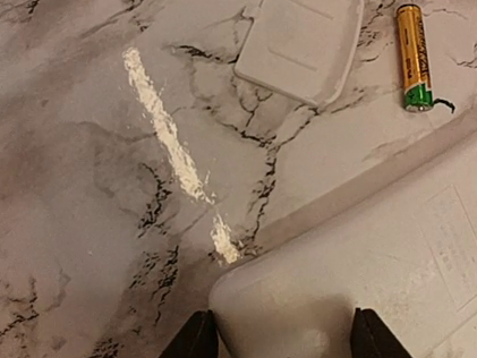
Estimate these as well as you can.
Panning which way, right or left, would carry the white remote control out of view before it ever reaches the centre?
left
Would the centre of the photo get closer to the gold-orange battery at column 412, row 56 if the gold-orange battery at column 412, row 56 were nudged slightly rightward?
no
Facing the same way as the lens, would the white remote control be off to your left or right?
right
